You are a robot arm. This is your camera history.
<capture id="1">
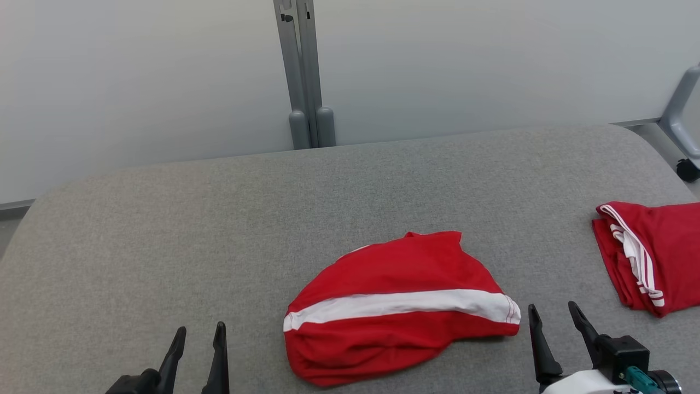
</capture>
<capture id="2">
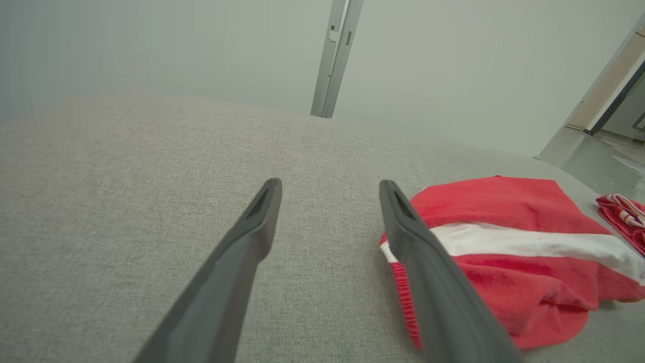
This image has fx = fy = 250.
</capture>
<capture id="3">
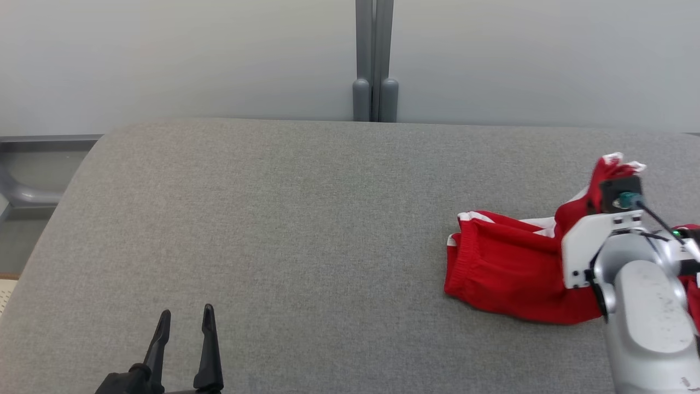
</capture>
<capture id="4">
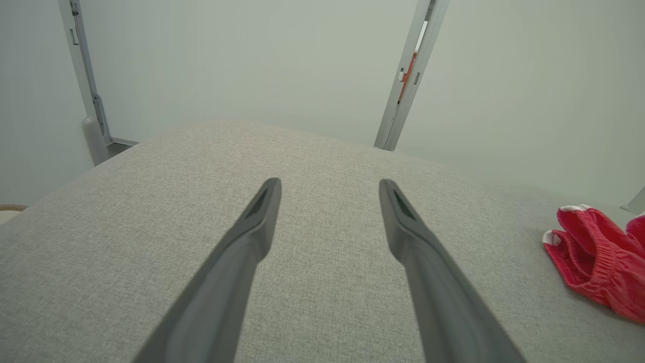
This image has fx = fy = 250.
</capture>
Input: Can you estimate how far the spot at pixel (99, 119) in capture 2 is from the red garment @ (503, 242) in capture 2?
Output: 0.45 meters
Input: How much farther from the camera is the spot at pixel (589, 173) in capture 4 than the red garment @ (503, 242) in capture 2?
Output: 0.63 meters
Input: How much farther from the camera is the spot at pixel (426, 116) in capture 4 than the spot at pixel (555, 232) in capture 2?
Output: 0.56 meters
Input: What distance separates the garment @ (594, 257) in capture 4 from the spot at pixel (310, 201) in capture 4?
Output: 0.32 meters
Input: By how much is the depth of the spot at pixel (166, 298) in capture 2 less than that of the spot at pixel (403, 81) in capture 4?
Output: 0.57 meters
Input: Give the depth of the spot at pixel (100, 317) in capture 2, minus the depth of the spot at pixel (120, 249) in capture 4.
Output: -0.07 meters
